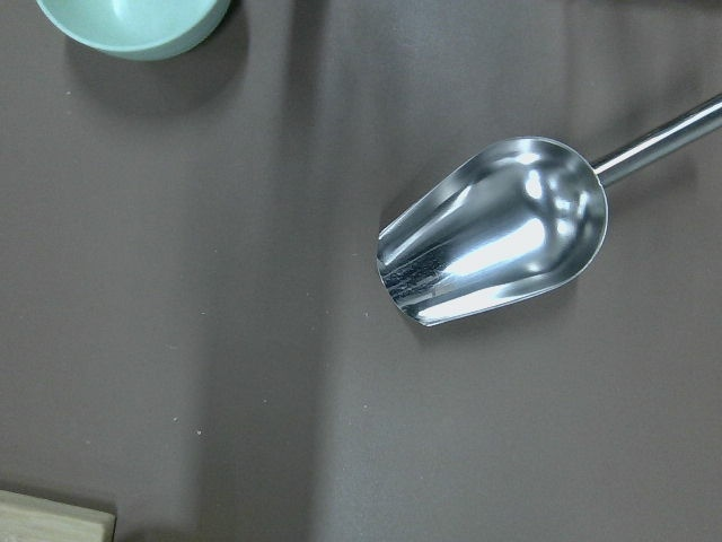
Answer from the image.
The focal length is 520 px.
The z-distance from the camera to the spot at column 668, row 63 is 0.360 meters.
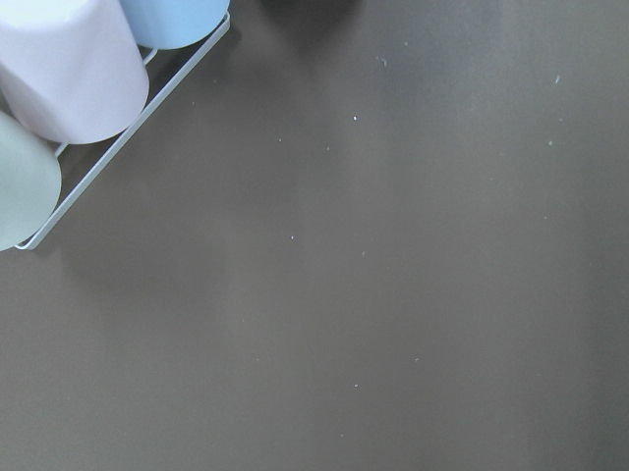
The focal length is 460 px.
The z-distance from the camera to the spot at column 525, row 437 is 0.391 meters.
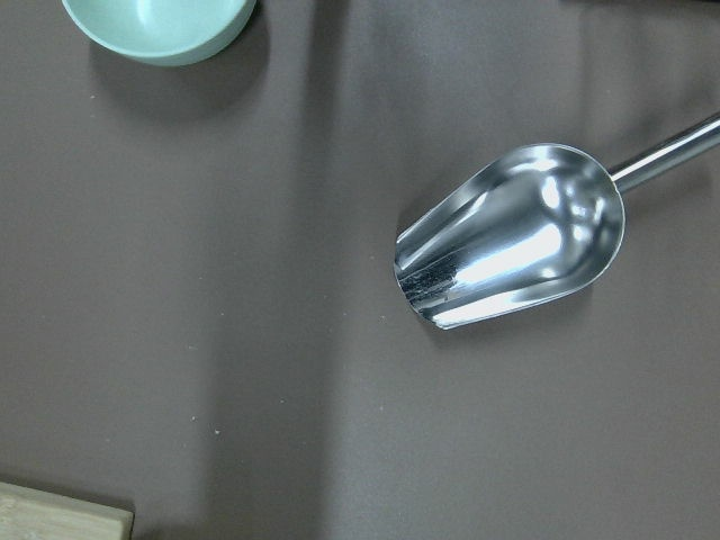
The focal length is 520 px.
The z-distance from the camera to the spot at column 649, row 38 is 0.366 meters.
